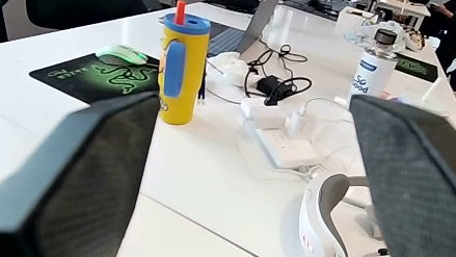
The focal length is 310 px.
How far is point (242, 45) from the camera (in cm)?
101.7
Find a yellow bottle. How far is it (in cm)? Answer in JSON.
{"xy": [186, 31], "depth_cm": 53.5}
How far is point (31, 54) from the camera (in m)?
0.75
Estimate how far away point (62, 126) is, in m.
0.07
